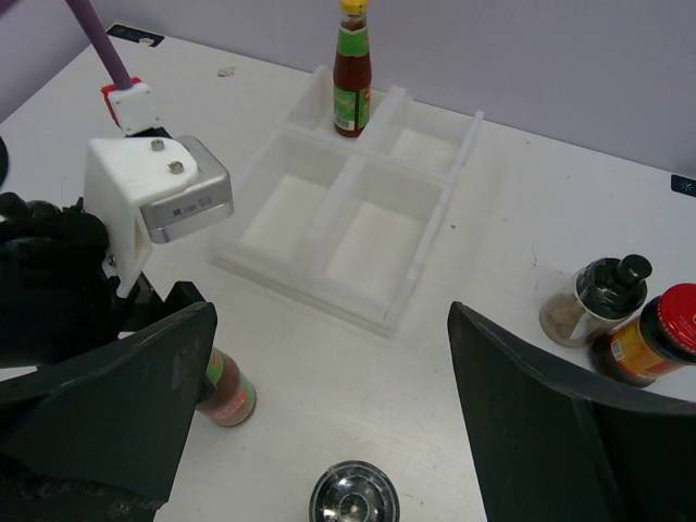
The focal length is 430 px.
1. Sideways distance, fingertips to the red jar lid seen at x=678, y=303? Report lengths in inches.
11 in to the right
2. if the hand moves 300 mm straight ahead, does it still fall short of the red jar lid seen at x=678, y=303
no
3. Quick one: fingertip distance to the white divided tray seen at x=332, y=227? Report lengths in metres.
0.35 m
